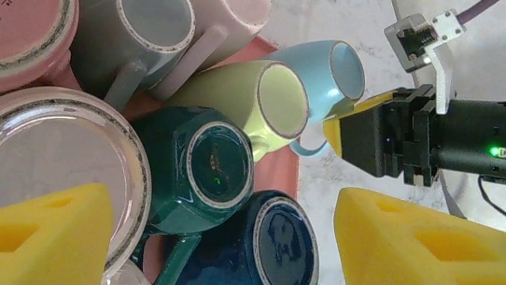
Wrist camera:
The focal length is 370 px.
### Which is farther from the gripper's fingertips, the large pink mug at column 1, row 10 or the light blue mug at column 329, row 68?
The light blue mug.

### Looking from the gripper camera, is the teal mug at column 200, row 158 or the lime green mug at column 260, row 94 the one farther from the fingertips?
The lime green mug.

